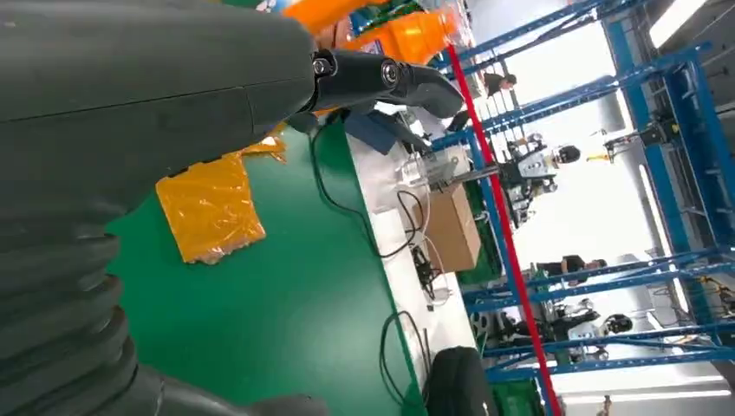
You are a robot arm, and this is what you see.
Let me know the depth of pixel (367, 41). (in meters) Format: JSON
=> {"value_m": 0.53}
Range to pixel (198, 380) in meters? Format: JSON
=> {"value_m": 0.34}
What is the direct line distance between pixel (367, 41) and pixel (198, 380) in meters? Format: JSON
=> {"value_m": 0.47}
